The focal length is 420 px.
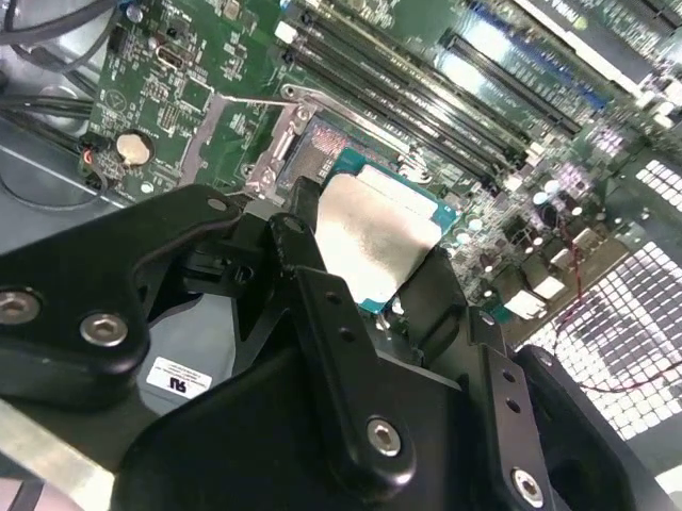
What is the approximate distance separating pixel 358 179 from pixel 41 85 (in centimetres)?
24.2

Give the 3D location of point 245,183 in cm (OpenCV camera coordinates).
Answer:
(-5.9, -4.4, 26.6)

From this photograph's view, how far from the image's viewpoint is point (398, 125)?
0.799 ft

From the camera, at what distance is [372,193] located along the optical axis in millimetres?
135

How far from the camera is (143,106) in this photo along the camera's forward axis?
24.7cm

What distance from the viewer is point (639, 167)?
240 mm

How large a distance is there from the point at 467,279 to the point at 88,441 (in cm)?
28.0

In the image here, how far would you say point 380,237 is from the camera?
144 millimetres

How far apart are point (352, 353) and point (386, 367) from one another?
1.6 centimetres

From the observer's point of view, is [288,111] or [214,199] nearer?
[214,199]

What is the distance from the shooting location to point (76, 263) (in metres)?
0.07

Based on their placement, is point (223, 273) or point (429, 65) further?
point (429, 65)

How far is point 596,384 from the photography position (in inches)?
8.82

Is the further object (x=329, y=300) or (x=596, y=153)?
(x=596, y=153)

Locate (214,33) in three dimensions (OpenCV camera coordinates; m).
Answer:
(-0.066, -0.117, 0.223)

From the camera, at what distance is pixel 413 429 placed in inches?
2.97

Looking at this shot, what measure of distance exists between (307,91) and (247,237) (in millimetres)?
154
